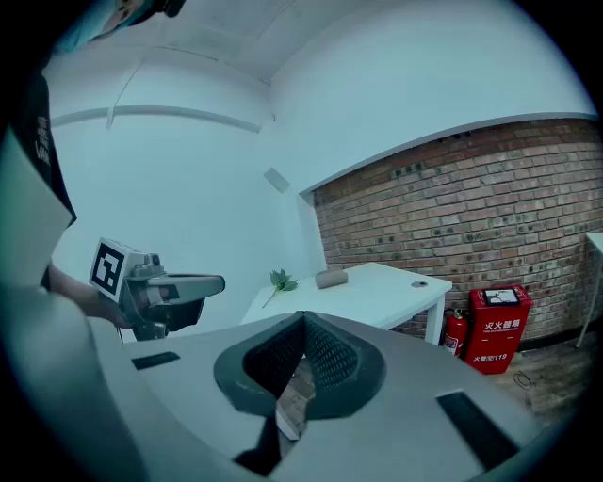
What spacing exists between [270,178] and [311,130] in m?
0.518

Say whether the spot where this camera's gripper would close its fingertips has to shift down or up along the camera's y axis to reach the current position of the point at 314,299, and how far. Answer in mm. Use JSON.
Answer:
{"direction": "down", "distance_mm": 202}

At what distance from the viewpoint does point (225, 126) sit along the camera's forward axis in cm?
92.5

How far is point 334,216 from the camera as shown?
1142mm

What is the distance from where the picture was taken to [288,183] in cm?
114.6

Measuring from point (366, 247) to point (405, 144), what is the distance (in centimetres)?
70.8

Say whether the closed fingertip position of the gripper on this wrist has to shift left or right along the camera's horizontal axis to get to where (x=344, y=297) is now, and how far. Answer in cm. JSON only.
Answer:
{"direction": "right", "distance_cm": 17.6}

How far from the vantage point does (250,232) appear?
39.25 inches

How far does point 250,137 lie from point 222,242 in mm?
974

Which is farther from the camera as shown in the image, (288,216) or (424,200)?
(288,216)

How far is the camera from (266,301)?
2.218 ft

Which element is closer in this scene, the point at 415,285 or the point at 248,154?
the point at 415,285

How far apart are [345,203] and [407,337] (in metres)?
1.093

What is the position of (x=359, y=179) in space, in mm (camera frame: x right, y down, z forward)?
(412, -454, 948)

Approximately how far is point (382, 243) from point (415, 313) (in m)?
0.623

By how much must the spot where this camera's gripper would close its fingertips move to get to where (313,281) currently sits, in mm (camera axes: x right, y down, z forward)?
(70, 191, 729)

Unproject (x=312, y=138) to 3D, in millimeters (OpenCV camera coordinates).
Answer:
(75, -811, 978)

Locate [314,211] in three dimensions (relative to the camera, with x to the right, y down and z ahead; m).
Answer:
(0.104, -0.276, 1.278)

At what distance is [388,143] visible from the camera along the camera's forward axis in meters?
0.645

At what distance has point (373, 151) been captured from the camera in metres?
0.714

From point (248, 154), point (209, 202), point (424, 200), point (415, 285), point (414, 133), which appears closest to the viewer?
point (415, 285)

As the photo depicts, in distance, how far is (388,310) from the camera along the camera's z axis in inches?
14.97

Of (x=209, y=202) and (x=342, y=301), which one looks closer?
(x=342, y=301)

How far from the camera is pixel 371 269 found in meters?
0.815

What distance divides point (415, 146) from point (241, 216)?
125.0cm

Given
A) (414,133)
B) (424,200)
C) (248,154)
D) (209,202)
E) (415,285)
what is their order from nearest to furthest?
(415,285) → (414,133) → (424,200) → (209,202) → (248,154)

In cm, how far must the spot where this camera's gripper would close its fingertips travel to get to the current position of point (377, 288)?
56.9
